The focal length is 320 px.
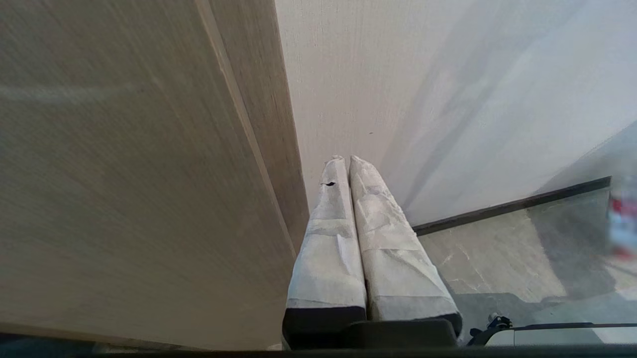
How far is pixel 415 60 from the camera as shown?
1.036 ft

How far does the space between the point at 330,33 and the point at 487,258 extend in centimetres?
68.3

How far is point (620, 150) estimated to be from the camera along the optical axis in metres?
0.669

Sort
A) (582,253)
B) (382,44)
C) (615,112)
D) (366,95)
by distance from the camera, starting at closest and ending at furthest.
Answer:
1. (382,44)
2. (366,95)
3. (615,112)
4. (582,253)

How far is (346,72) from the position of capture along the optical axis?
1.009 ft

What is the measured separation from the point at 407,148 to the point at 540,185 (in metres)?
0.473

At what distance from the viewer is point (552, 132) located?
1.701 ft

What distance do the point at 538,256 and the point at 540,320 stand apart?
142 millimetres

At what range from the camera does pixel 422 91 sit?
35.7 centimetres

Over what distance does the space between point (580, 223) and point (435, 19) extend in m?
0.770

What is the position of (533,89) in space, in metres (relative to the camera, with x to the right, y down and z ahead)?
(0.270, -0.119, 0.405)

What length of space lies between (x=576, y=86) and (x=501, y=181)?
0.855 ft

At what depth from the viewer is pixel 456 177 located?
1.899 ft

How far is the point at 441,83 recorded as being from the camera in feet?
1.159

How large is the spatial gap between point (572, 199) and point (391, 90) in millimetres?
748

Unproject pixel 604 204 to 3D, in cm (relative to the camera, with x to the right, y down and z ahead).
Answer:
(71.4, 5.0, 80.7)

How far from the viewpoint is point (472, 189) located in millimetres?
650

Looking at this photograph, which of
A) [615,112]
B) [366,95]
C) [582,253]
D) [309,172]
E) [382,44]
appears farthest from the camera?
[582,253]

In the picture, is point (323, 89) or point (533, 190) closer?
point (323, 89)

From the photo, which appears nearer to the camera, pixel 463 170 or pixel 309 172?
pixel 309 172

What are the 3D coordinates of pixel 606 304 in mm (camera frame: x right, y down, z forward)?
(613, 256, 689)

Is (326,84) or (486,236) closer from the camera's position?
(326,84)

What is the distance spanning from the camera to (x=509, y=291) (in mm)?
712
